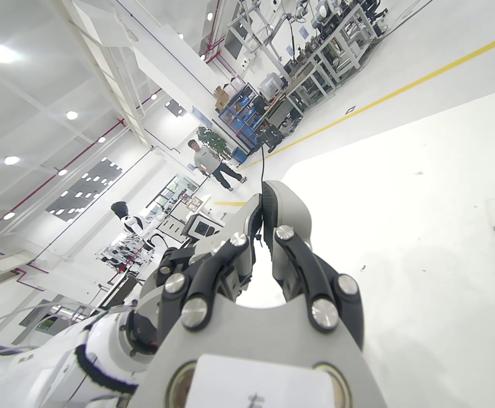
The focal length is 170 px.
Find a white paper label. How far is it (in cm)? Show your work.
Position in the image: (222, 381)
Endpoints: (192, 381), (331, 381)
Apparent span = 331 - 192 = 139 px
Physical span ≈ 3.7 cm
Distance = focal length · physical span / apparent span = 170 · 3.7 / 139 = 4.5 cm
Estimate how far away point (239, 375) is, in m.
0.047
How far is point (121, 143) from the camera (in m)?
6.212
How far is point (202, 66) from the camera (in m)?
4.467
